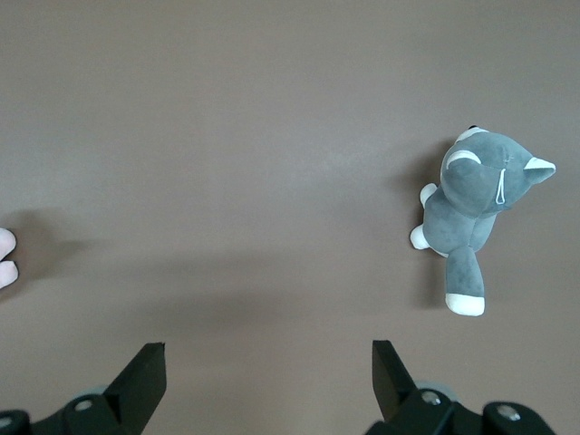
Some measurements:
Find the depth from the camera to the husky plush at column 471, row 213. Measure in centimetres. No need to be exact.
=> The camera is 49 centimetres from the husky plush at column 471, row 213.
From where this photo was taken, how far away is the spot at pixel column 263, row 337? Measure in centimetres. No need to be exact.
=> It's 61 centimetres away.
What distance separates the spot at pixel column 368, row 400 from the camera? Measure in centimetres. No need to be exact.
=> It's 62 centimetres away.
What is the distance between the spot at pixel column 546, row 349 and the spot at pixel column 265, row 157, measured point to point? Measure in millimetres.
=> Around 602 millimetres.
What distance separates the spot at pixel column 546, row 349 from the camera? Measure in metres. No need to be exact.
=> About 0.62 metres from the camera.
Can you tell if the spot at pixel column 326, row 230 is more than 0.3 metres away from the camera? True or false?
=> True
